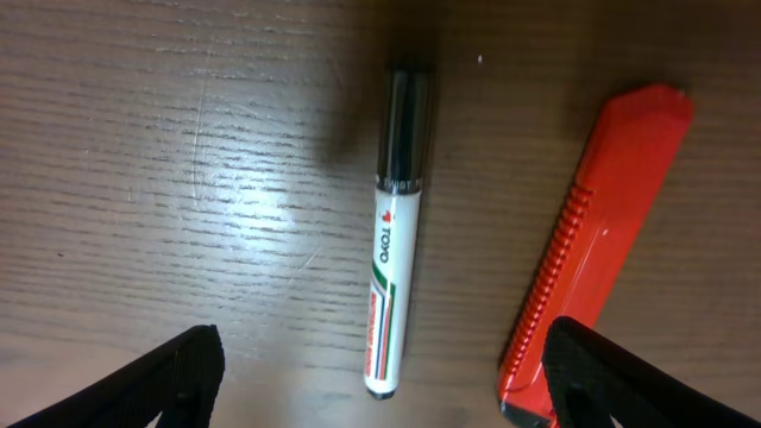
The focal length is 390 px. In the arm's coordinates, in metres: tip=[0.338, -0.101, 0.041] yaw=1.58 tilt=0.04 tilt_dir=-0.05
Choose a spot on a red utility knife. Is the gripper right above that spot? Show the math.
Red utility knife: at (646, 118)
Where the gripper would land: (377, 261)
Offset right in the image ≈ 0.077 m
Offset up in the image ≈ 0.049 m
Image right, in the arm's axes = (cos(yaw), sin(yaw)) = (cos(1.58), sin(1.58)) = (-0.009, 1.000)
Image up, in the arm's axes = (-sin(yaw), cos(yaw)) = (-1.000, -0.009)
Move = offset right × image right + offset up × image up = 0.077 × (-0.009, 1.000) + 0.049 × (-1.000, -0.009) = (-0.050, 0.077) m
Target = tip + move = (0.338, -0.101) + (-0.050, 0.077) = (0.288, -0.024) m
Length of the move = √((-0.050)² + 0.077²) = 0.092 m
Lined up (within 0.02 m)? 0.092 ≥ 0.02, so no
